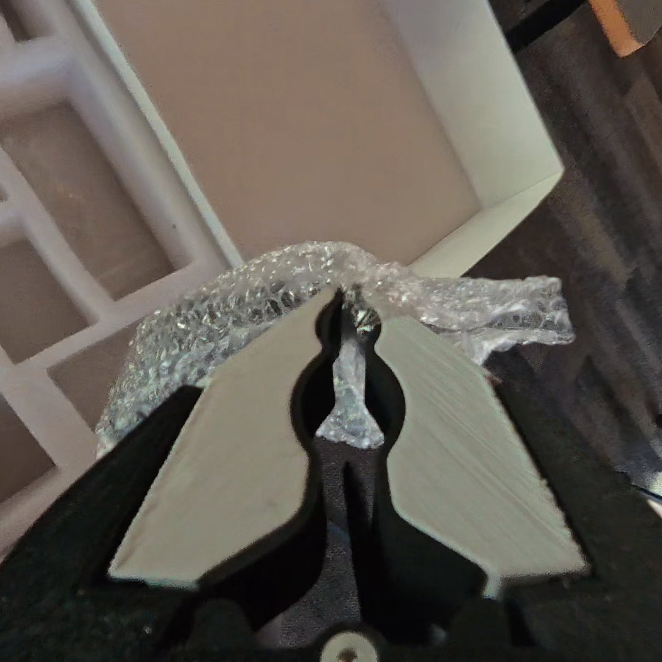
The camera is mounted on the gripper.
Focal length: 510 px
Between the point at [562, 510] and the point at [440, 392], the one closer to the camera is the point at [562, 510].
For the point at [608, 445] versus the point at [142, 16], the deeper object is the point at [608, 445].
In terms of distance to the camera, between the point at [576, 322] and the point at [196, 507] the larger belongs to the point at [576, 322].
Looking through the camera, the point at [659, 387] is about 198.5 centimetres away.
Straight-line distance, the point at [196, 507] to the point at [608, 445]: 204.4 centimetres.
